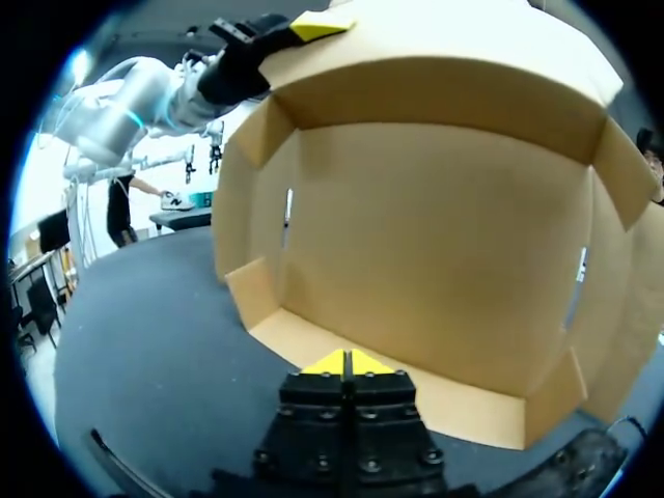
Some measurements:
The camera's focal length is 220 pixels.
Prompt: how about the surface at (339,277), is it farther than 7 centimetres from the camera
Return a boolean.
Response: True

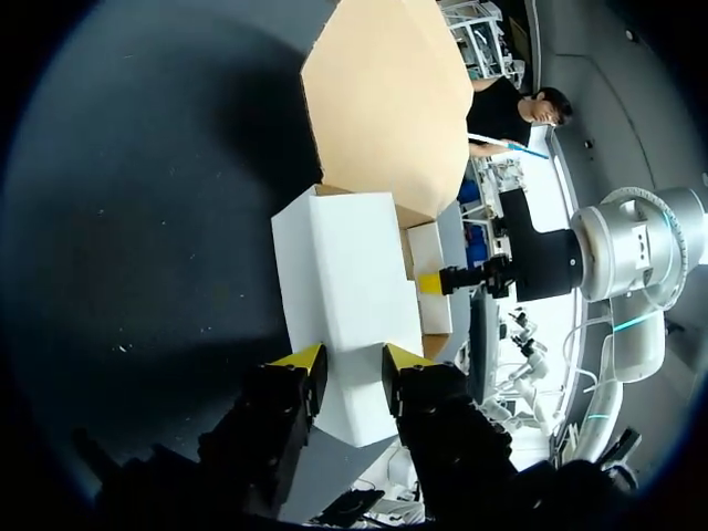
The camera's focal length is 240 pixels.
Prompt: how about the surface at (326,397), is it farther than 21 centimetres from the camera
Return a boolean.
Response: False

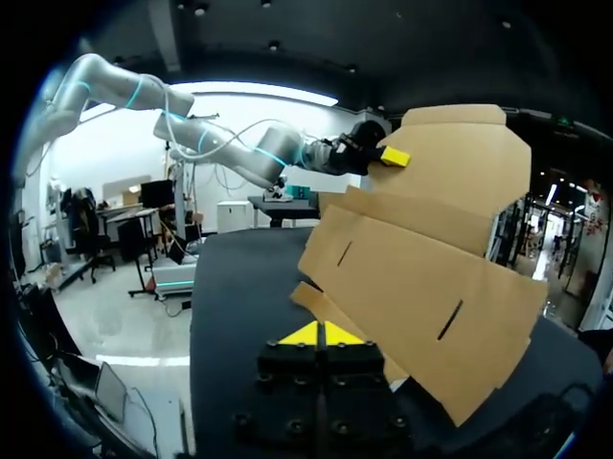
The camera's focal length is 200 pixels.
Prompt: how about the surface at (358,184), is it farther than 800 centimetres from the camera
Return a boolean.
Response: False

